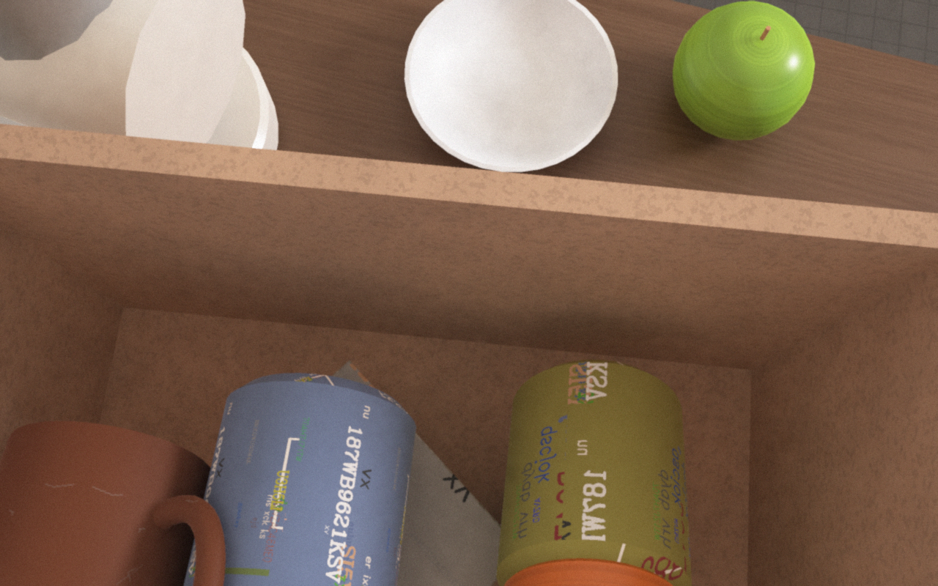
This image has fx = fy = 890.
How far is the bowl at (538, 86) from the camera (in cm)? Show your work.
Real size ≈ 12.2 cm
Opposite edges: (406, 86), (617, 86)
Size in the image = 617 − 406 = 211 px
Depth = focal length × real size / size in the image = 890 × 12.2 / 211 = 51.5 cm
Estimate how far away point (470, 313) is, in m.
0.43
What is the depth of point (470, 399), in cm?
49.0
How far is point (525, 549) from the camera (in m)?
0.34
